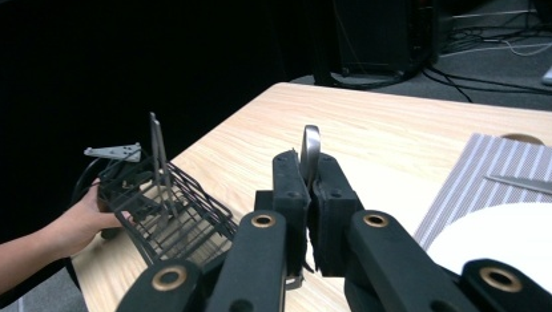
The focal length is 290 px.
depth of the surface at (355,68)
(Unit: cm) It's roughly 184.2 cm from the lens.
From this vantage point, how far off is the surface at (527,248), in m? 0.259 m from the camera.
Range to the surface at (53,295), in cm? About 137.5 cm.
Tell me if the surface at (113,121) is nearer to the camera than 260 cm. Yes.
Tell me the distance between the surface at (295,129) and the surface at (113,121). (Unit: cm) The distance is about 80.7 cm.
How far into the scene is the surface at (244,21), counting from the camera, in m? The camera is 1.421 m from the surface at (244,21).
